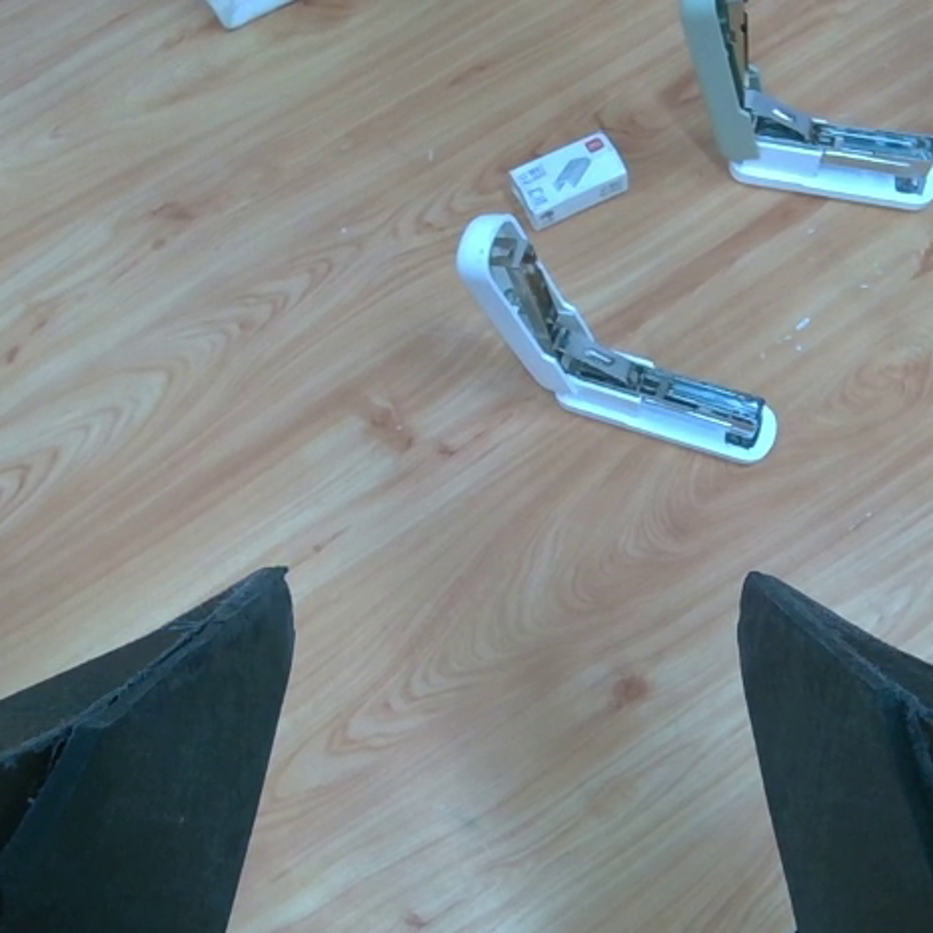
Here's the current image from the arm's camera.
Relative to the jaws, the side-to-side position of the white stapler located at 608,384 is 41 millimeters to the right.
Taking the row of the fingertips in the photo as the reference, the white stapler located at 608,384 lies above it.
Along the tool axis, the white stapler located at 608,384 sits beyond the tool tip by 204 millimeters.
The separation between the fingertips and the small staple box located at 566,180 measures 341 millimeters.
